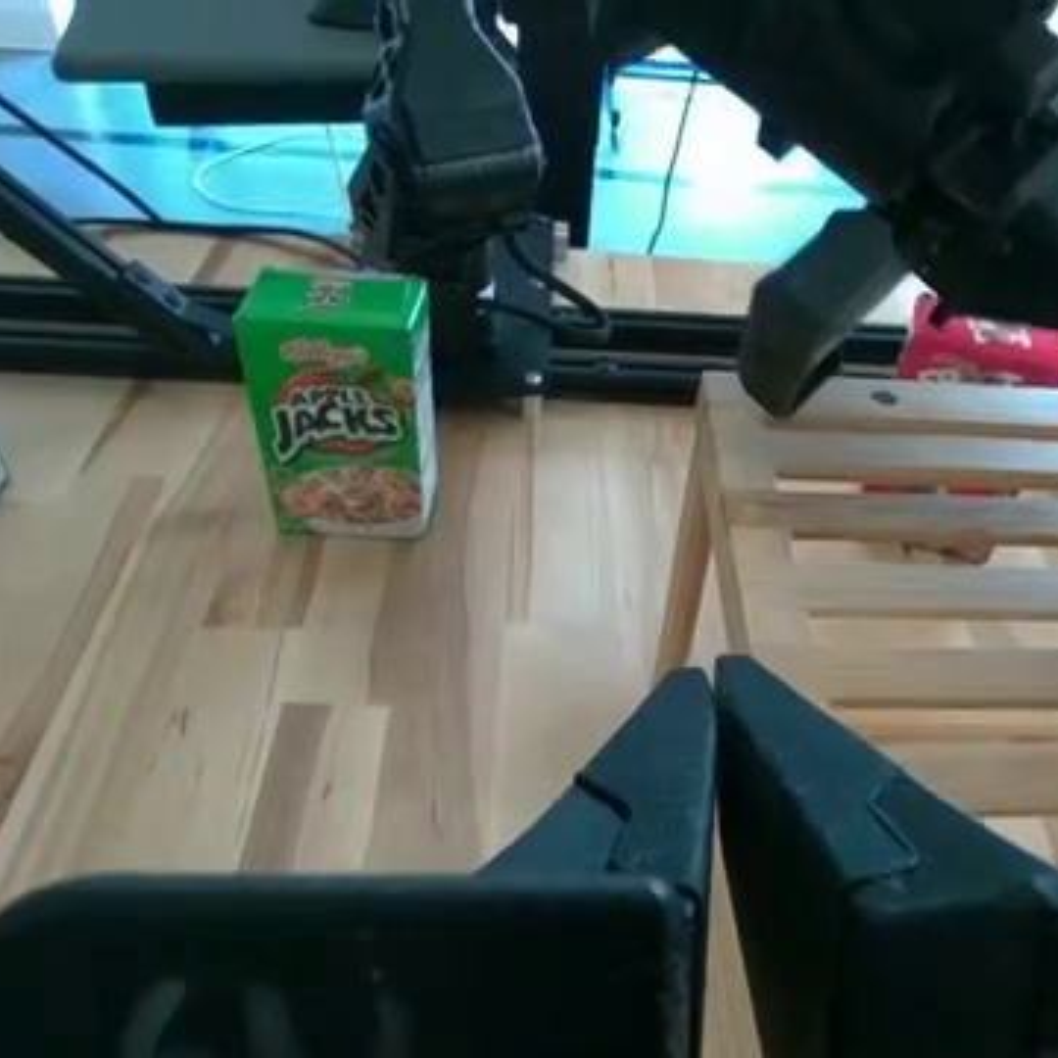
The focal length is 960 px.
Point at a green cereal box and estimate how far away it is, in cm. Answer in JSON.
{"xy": [330, 324], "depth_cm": 38.8}
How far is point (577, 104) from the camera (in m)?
0.839
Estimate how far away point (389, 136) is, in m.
0.452
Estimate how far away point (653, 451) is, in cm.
54.1
